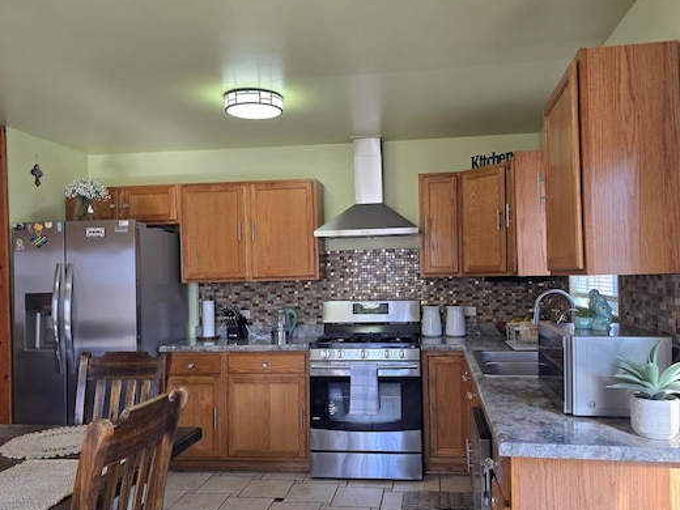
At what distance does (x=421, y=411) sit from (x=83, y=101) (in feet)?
9.63

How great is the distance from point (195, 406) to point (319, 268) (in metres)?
1.38

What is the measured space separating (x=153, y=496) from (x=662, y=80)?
2090mm

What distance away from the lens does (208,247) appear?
414 cm

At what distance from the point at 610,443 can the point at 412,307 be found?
8.77ft

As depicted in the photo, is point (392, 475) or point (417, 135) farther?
point (417, 135)

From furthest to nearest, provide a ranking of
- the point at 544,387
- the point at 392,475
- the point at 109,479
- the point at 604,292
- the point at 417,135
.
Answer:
1. the point at 417,135
2. the point at 392,475
3. the point at 604,292
4. the point at 544,387
5. the point at 109,479

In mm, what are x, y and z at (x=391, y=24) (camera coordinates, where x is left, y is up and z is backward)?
(-226, 996, -2271)

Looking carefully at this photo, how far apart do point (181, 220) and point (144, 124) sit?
0.78 metres

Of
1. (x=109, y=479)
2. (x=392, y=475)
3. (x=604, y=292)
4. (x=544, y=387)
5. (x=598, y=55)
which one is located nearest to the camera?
(x=109, y=479)

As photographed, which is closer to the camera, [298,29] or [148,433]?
[148,433]

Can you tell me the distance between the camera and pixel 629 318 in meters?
2.27

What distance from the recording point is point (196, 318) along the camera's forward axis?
14.6 feet

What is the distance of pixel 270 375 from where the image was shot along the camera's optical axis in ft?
12.2

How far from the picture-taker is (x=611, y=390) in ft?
5.50

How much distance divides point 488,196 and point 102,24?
2.50m

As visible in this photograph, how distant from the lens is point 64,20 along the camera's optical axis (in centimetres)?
224

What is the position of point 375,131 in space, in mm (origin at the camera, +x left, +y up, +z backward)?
(-278, 935, -3959)

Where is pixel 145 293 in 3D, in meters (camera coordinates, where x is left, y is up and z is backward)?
(1.37, -0.28, -3.72)

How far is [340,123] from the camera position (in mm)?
3748

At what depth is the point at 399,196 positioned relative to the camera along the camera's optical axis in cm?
425

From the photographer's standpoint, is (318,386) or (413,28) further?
(318,386)

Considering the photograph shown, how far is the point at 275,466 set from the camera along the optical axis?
3.72 m
